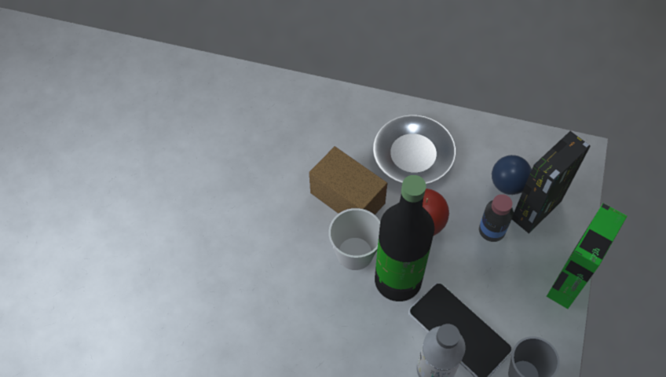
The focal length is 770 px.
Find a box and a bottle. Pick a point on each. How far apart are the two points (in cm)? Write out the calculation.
Box: at (587, 255), depth: about 105.6 cm
Bottle: at (404, 243), depth: about 103.4 cm
Offset across the image: about 25.5 cm
Depth offset = 105.6 - 103.4 = 2.2 cm
Total distance = sqrt(offset across the image^2 + depth offset^2) = sqrt(25.5^2 + 2.2^2) = 25.6 cm
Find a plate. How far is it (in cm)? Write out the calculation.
Location: (414, 148)
Edge pixels: (373, 146), (454, 151)
Span in pixels = sqrt((454 - 373)^2 + (151 - 146)^2) = 81 px
Physical span: about 14.1 cm
Distance from the camera = focal length * physical span / span in pixels = 770 * 14.1 / 81 = 134.0 cm
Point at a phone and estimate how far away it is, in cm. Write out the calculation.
Location: (470, 324)
Edge pixels: (422, 295), (498, 366)
Span in pixels = sqrt((498 - 422)^2 + (366 - 295)^2) = 104 px
Physical span: about 15.4 cm
Distance from the camera = focal length * physical span / span in pixels = 770 * 15.4 / 104 = 114.0 cm
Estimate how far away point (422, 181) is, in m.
0.963
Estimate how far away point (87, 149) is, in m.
1.349
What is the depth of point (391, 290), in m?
1.169
